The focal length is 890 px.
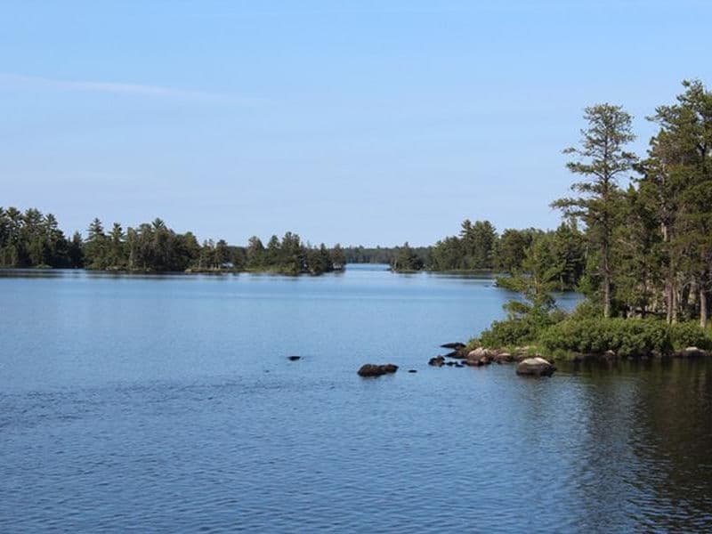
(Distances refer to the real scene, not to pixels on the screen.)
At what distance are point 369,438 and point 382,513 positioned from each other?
13.1m

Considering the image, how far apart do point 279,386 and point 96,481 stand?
27.4 m

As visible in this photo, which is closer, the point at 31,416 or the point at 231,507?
the point at 231,507

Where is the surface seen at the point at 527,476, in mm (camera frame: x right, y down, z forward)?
(7735, 9463, 40156)

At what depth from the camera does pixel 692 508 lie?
3544cm

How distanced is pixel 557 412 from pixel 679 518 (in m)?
21.1

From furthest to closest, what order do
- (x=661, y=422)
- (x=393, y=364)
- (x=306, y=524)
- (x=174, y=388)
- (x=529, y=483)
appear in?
(x=393, y=364), (x=174, y=388), (x=661, y=422), (x=529, y=483), (x=306, y=524)

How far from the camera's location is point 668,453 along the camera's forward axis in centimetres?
4400

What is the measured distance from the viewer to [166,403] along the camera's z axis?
57.5 m

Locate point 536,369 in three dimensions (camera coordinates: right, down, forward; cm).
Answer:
(1424, 812, 7025)

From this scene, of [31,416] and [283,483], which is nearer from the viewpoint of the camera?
[283,483]

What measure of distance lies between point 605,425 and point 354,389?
19738 mm

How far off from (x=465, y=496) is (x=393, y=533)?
572 centimetres

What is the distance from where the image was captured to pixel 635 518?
34.4m

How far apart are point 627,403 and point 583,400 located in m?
2.89

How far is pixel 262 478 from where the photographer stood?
3938cm

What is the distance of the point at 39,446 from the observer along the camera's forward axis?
44.6 m

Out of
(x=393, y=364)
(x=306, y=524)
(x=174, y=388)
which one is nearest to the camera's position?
(x=306, y=524)

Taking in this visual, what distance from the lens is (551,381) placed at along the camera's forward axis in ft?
222

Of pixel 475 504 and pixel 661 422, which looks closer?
pixel 475 504

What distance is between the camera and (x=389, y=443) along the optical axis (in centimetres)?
4631

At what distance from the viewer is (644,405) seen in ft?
186

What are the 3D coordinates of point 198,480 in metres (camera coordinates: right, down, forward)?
(-6.90, 9.36, 39.06)
